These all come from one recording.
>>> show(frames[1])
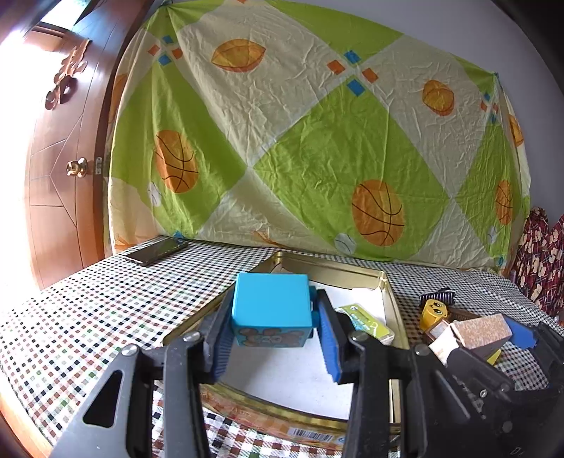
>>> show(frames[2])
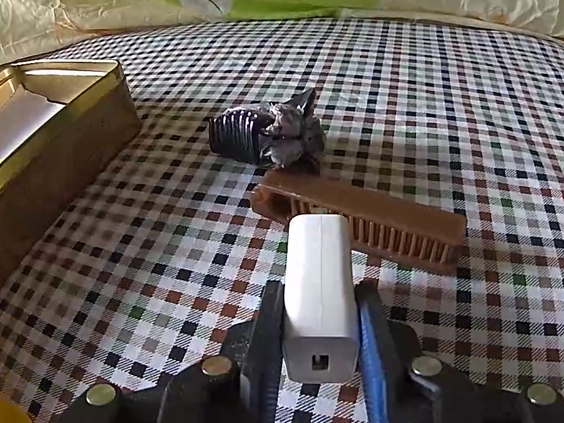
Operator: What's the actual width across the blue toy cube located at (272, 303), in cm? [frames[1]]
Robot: 4 cm
